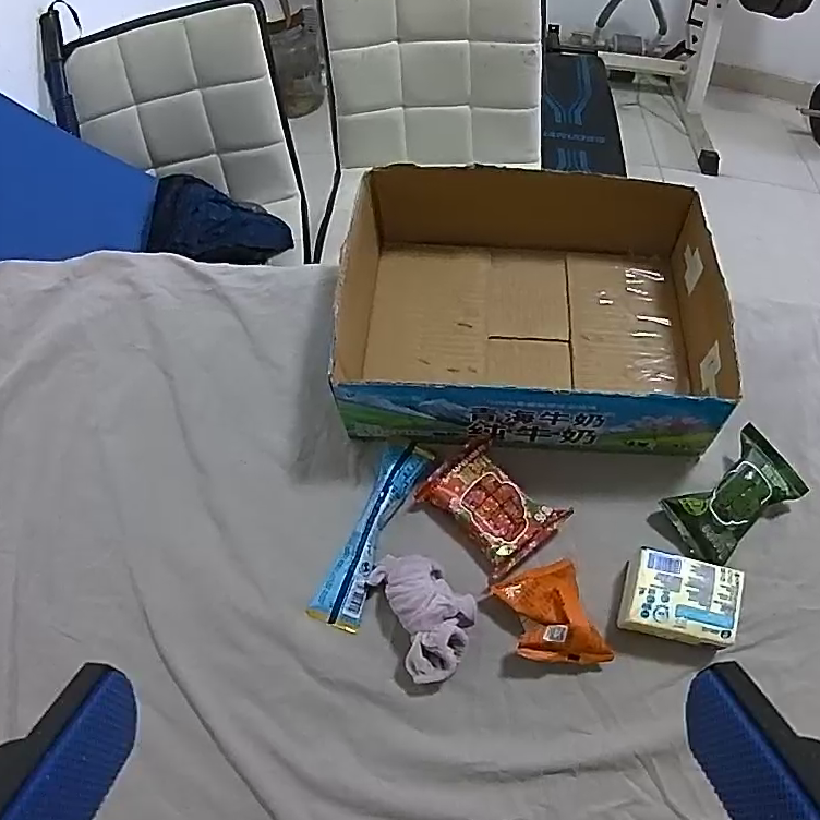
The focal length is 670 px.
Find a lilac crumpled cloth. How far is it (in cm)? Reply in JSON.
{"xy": [429, 618], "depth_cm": 50.4}
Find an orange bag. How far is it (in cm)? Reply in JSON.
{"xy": [552, 613], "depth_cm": 49.2}
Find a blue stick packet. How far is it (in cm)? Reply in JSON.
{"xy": [369, 533], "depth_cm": 54.7}
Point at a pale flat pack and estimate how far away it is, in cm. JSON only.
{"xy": [683, 599], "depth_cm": 47.8}
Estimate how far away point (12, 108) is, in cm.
74.8
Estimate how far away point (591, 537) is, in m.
0.54
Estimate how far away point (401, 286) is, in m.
0.66
